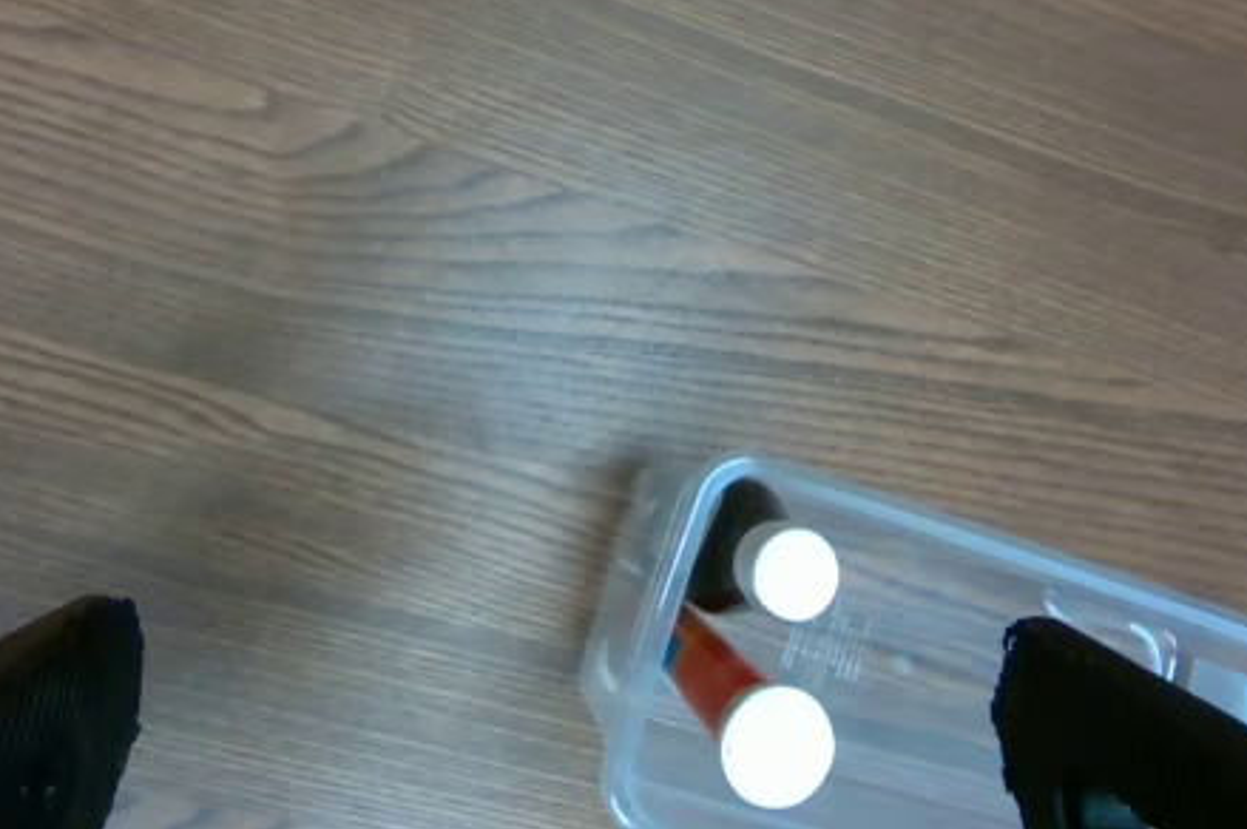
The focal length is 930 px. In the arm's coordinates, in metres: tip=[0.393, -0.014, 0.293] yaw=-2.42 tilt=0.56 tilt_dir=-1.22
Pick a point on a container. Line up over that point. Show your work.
Container: pixel (893, 660)
Where the gripper would land: (404, 449)
Error right in the picture ≈ 0.226 m
Error up in the picture ≈ -0.100 m
Picture right, in the arm's axes = (cos(yaw), sin(yaw)) = (cos(-2.42), sin(-2.42)) = (-0.751, -0.661)
Picture up, in the arm's axes = (-sin(yaw), cos(yaw)) = (0.661, -0.751)
Move = error right × picture right + error up × picture up = 0.226 × (-0.751, -0.661) + (-0.100) × (0.661, -0.751) = (-0.236, -0.074) m
Goal = tip + move = (0.393, -0.014) + (-0.236, -0.074) = (0.157, -0.088) m
Length of the move = √((-0.236)² + (-0.074)²) = 0.247 m
Lined up before moving (within 0.02 m)? 0.247 ≥ 0.02, so no
